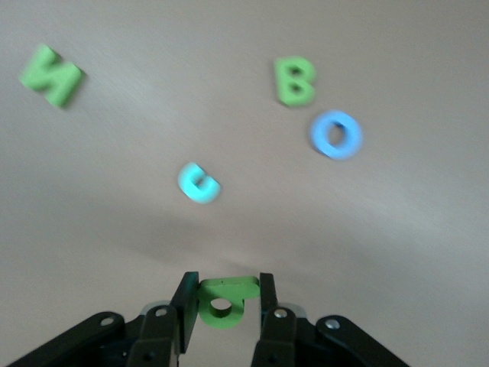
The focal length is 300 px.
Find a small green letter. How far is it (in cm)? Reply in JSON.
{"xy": [294, 72], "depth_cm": 21.4}
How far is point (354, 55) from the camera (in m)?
0.22
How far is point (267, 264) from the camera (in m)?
0.23
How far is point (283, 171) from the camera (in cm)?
22.2
